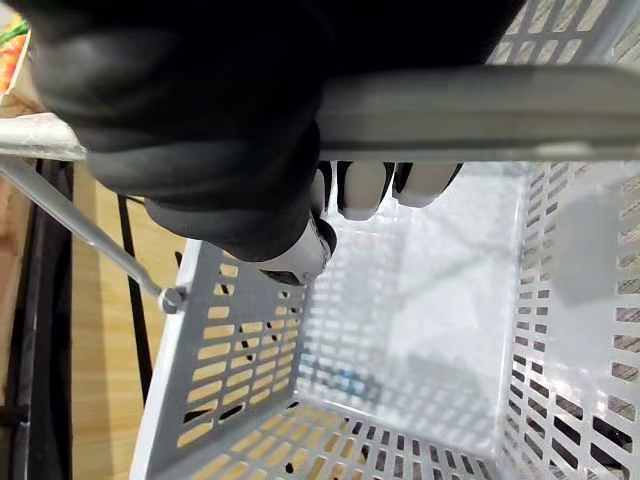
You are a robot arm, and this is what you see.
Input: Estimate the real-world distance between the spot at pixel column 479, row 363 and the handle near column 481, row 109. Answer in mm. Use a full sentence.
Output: The distance from the spot at pixel column 479, row 363 to the handle near column 481, row 109 is 278 millimeters.
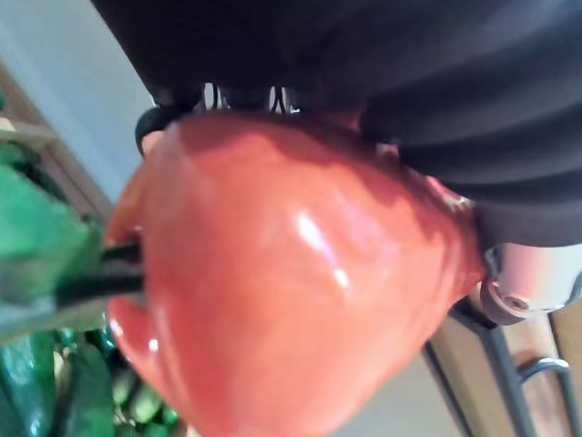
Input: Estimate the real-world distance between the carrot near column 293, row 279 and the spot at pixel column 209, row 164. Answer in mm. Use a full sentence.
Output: The distance from the carrot near column 293, row 279 to the spot at pixel column 209, row 164 is 31 millimeters.
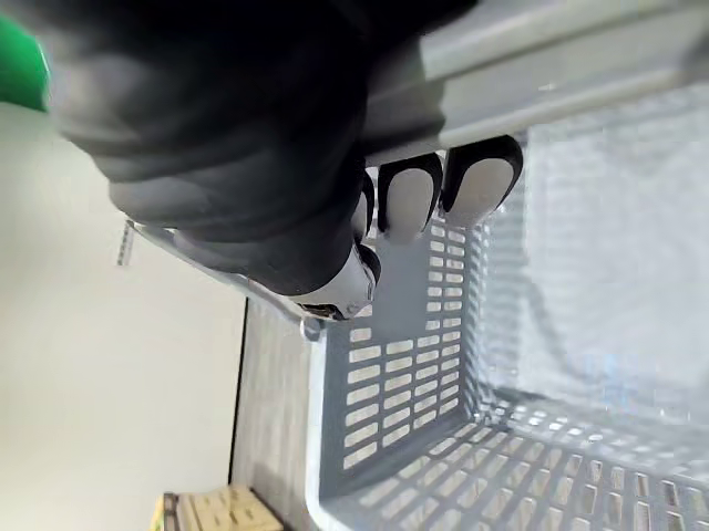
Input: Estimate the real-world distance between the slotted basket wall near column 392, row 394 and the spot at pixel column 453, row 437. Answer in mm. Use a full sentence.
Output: The distance from the slotted basket wall near column 392, row 394 to the spot at pixel column 453, row 437 is 76 millimeters.
